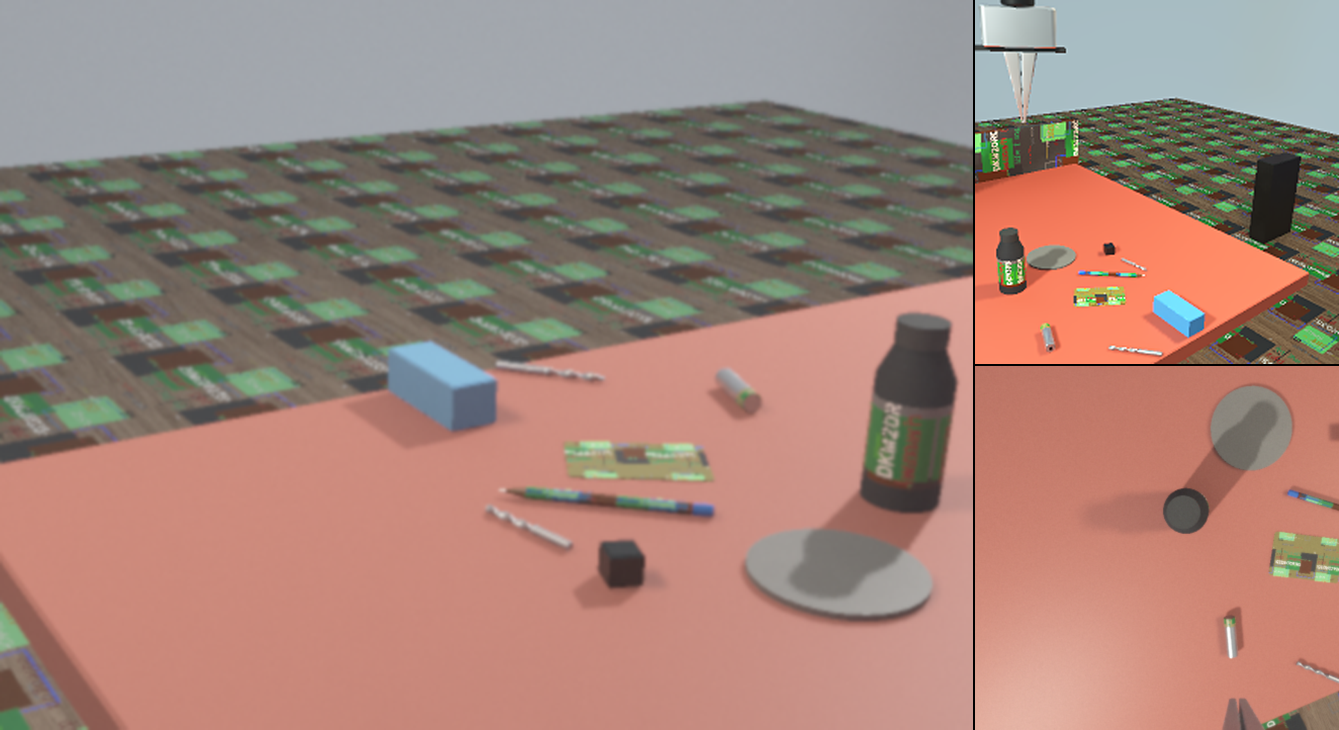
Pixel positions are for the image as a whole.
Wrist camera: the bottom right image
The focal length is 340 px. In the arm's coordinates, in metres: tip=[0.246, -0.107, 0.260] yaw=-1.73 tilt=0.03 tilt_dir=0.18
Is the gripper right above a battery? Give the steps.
Battery: at (1231, 636)
Where the gripper would land: (1218, 558)
Gap right in the image ≈ 0.016 m
Gap up in the image ≈ -0.095 m
Image right, in the arm's axes = (cos(yaw), sin(yaw)) = (cos(-1.73), sin(-1.73)) = (-0.159, -0.987)
Image up, in the arm's axes = (-sin(yaw), cos(yaw)) = (0.987, -0.159)
Move = gap right × image right + gap up × image up = 0.016 × (-0.159, -0.987) + (-0.095) × (0.987, -0.159) = (-0.096, -0.001) m
Target = tip + move = (0.246, -0.107) + (-0.096, -0.001) = (0.150, -0.108) m
Distance to move = √((-0.096)² + (-0.001)²) = 0.096 m
Lined up (within 0.02 m)? 0.096 ≥ 0.02, so no
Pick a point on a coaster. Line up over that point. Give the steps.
Coaster: at (1251, 428)
Where the gripper would land: (1218, 558)
Gap right in the image ≈ 0.040 m
Gap up in the image ≈ 0.151 m
Image right, in the arm's axes = (cos(yaw), sin(yaw)) = (cos(-1.73), sin(-1.73)) = (-0.159, -0.987)
Image up, in the arm's axes = (-sin(yaw), cos(yaw)) = (0.987, -0.159)
Move = gap right × image right + gap up × image up = 0.040 × (-0.159, -0.987) + 0.151 × (0.987, -0.159) = (0.143, -0.063) m
Target = tip + move = (0.246, -0.107) + (0.143, -0.063) = (0.389, -0.170) m
Distance to move = √(0.143² + (-0.063)²) = 0.156 m
Lined up to begin with (within 0.02 m)? 0.156 ≥ 0.02, so no
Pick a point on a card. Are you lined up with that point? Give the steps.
Card: at (1307, 557)
Where the gripper would land: (1218, 558)
Gap right in the image ≈ 0.109 m
Gap up in the image ≈ -0.001 m
Image right, in the arm's axes = (cos(yaw), sin(yaw)) = (cos(-1.73), sin(-1.73)) = (-0.159, -0.987)
Image up, in the arm's axes = (-sin(yaw), cos(yaw)) = (0.987, -0.159)
Move = gap right × image right + gap up × image up = 0.109 × (-0.159, -0.987) + (-0.001) × (0.987, -0.159) = (-0.018, -0.107) m
Target = tip + move = (0.246, -0.107) + (-0.018, -0.107) = (0.228, -0.214) m
Distance to move = √((-0.018)² + (-0.107)²) = 0.109 m
Lined up (within 0.02 m)? 0.109 ≥ 0.02, so no
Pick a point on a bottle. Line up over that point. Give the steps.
Bottle: at (1185, 511)
Where the gripper would land: (1218, 558)
Gap right in the image ≈ -0.031 m
Gap up in the image ≈ 0.061 m
Image right, in the arm's axes = (cos(yaw), sin(yaw)) = (cos(-1.73), sin(-1.73)) = (-0.159, -0.987)
Image up, in the arm's axes = (-sin(yaw), cos(yaw)) = (0.987, -0.159)
Move = gap right × image right + gap up × image up = -0.031 × (-0.159, -0.987) + 0.061 × (0.987, -0.159) = (0.065, 0.021) m
Target = tip + move = (0.246, -0.107) + (0.065, 0.021) = (0.311, -0.086) m
Distance to move = √(0.065² + 0.021²) = 0.068 m
Lined up to begin with (within 0.02 m)? 0.068 ≥ 0.02, so no
